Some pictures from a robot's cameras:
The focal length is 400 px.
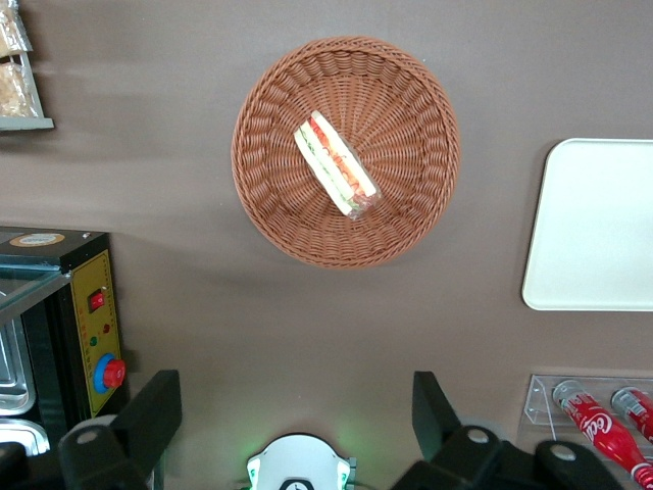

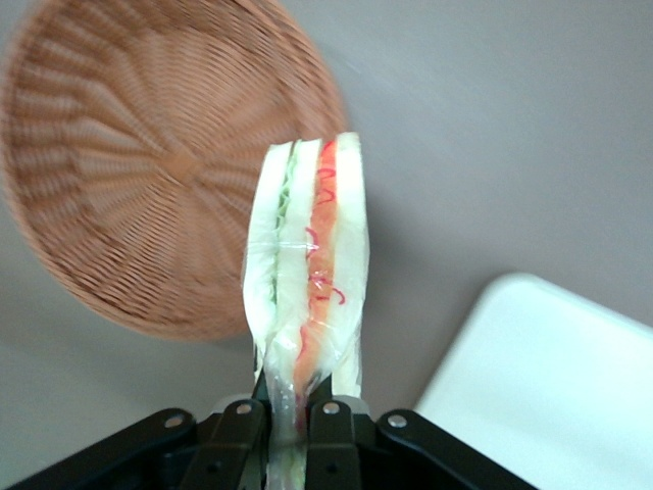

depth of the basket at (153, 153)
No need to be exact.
14 in
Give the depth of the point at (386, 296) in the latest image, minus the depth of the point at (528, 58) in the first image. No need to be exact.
-6 in
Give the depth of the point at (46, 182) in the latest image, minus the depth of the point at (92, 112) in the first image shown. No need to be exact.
-8 in
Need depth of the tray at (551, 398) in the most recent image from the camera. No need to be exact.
15 in
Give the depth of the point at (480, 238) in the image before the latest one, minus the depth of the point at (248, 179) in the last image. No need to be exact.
10 in
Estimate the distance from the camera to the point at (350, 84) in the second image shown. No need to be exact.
13 in
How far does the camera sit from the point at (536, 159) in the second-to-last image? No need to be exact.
22 in
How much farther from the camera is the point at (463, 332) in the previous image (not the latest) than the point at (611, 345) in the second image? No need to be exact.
12 in
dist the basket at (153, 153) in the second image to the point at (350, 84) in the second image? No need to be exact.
7 in
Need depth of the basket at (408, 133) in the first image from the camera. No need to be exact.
21 in
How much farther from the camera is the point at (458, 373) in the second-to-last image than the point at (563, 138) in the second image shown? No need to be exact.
14 in
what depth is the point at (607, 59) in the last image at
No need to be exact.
12 in
